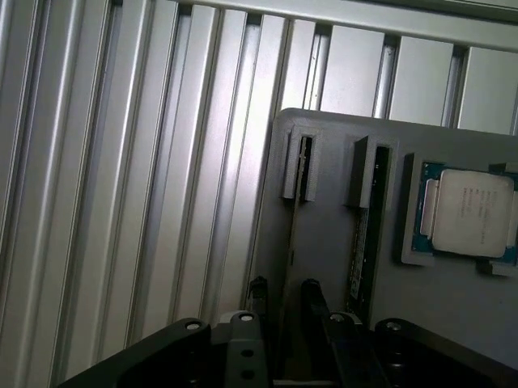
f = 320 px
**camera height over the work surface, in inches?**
7.2 inches

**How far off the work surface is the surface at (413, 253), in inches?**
0.8 inches

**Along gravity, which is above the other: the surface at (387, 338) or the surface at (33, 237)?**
the surface at (387, 338)

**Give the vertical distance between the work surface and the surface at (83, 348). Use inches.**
0.0 inches

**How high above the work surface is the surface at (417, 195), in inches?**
0.8 inches

